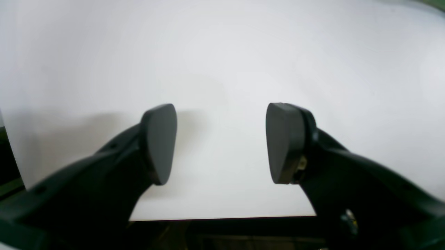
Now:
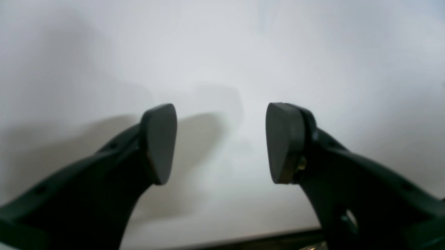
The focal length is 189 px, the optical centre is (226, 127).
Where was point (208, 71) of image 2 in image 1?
[283, 43]
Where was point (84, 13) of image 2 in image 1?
out of view
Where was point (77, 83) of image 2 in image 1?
[148, 45]
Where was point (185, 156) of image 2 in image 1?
[244, 126]
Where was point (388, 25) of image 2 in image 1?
out of view
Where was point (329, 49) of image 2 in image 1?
[416, 31]
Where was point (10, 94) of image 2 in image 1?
[79, 51]
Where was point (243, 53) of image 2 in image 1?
[323, 28]
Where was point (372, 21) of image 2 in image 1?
out of view
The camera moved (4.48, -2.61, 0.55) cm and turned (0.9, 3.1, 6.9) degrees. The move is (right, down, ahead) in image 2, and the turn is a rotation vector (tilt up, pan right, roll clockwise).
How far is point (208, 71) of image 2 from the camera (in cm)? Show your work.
Match in image 1: (283, 43)
Lens distortion: small
Without the rotation = (283, 43) rotated by (-0.9, -3.1, -6.9) degrees = (262, 42)
Disparity in x = 262 - 208 = 54 px
Pixels from centre = 262 - 226 = 36 px
Depth = (focal length * move right - pixels from centre * move ahead) / disparity = (189 * 4.48 - 36 * 0.55) / 54 = (846.72 - 19.8) / 54 = 826.92 / 54 = 15.3 cm
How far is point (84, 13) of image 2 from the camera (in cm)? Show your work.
Match in image 1: out of view, so can't triangulate
Depth: about 16.0 cm
